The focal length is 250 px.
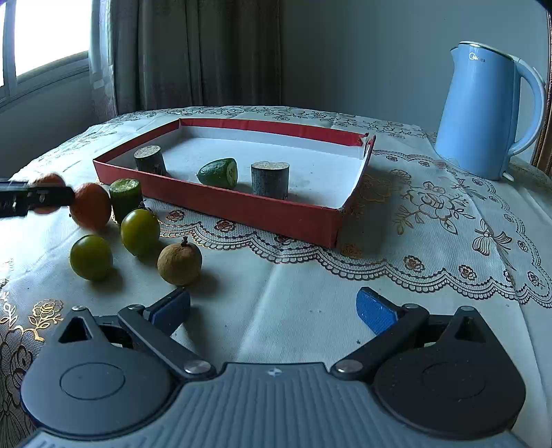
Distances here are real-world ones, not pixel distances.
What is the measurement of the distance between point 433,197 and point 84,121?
1081 mm

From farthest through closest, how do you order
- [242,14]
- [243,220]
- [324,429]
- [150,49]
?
[242,14] > [150,49] > [243,220] > [324,429]

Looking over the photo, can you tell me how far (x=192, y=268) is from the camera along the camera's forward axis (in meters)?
0.153

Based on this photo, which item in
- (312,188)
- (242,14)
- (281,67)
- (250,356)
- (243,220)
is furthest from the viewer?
(281,67)

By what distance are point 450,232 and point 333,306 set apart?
0.488ft

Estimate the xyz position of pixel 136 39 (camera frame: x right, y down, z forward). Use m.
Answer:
(-0.466, -0.643, 0.602)

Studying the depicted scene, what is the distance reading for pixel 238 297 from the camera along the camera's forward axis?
0.506 feet

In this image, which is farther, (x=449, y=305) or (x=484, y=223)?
(x=484, y=223)

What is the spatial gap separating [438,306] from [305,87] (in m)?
1.227

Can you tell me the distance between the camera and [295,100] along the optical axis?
118.7 cm

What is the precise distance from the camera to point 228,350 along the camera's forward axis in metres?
0.125

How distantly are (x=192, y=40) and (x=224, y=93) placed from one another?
0.925ft

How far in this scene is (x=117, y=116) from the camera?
0.672 m

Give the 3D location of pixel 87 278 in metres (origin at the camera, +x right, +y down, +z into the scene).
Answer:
(-0.134, 0.035, 0.148)

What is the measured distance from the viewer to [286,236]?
0.641ft

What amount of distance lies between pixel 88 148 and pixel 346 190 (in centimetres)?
51.1

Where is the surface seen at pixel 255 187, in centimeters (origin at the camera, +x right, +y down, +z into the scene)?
(-1.6, -3.7, 23.1)

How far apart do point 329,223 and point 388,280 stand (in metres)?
0.058

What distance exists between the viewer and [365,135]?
0.296 m

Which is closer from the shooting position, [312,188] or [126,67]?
[312,188]

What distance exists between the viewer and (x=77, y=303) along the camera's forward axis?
0.449 ft

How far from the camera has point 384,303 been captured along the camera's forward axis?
10.2 centimetres

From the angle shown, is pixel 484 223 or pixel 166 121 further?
pixel 166 121
